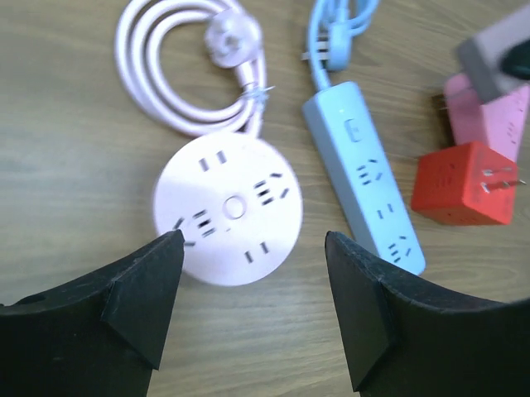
Q: After rotating the image 180 degrees, would the plug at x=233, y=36 be shown higher than the pink block at x=495, y=123?
A) no
B) yes
A: A
Q: If the aim is to nudge the plug so it ends up further from the pink block at x=495, y=123, should the gripper contact the plug on its left or right side from the camera's perspective?
A) left
B) right
A: B
Q: If a right-to-left scan line sweeps across the photo, does it pass the gripper before or after the pink block at x=495, y=123?
A) before
B) after
A: B
Q: Ranking the objects by how close they appear to the image's bottom edge, closest first, does the pink block at x=495, y=123 rank above the plug?
A) yes
B) no
A: A
